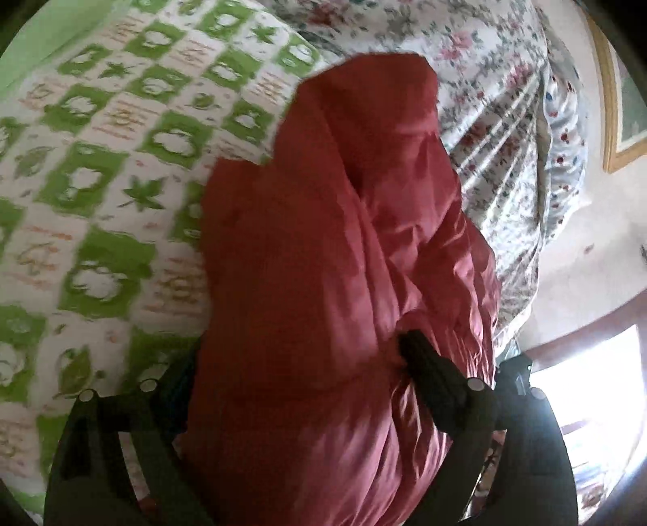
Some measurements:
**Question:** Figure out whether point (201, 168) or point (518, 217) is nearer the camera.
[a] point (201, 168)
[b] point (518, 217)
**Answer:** [a] point (201, 168)

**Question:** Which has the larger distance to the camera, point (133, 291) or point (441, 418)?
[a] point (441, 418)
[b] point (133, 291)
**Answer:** [b] point (133, 291)

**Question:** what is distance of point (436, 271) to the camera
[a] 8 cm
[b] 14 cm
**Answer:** [b] 14 cm

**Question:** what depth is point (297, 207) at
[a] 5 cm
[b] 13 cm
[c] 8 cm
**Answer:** [c] 8 cm

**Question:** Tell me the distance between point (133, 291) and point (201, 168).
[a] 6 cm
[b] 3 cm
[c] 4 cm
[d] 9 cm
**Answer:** [d] 9 cm

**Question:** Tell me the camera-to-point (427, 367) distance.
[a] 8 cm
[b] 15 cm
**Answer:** [a] 8 cm

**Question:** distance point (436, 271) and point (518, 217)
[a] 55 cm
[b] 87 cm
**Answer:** [a] 55 cm

